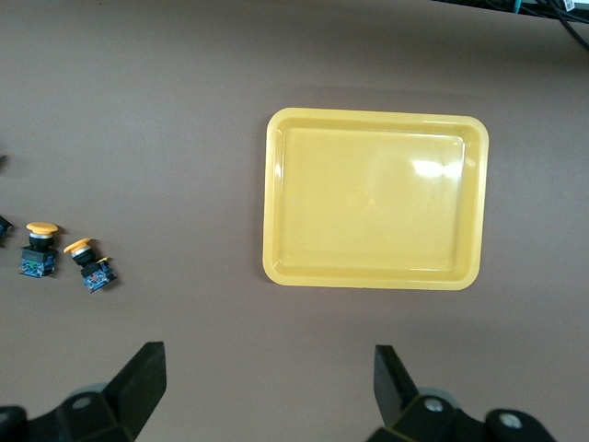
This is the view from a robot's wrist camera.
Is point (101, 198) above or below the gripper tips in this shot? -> above
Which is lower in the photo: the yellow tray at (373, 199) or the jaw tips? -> the jaw tips
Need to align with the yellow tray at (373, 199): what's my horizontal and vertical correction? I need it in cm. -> right by 13.4 centimetres, up by 5.0 centimetres
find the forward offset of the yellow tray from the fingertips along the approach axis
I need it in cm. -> approx. 40.3 centimetres
